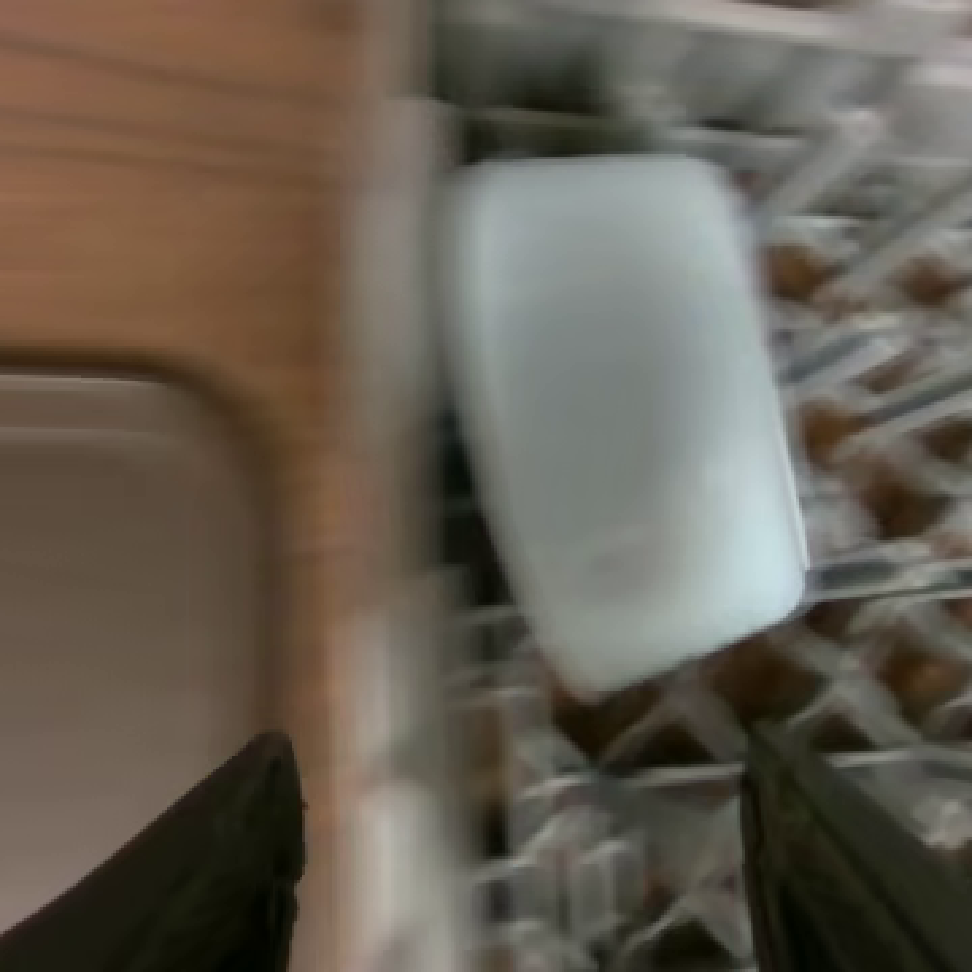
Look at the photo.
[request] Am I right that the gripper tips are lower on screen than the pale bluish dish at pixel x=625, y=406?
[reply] Yes.
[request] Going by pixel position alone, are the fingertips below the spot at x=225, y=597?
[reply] Yes.
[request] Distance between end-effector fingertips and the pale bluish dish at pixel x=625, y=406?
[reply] It measures 0.09m.
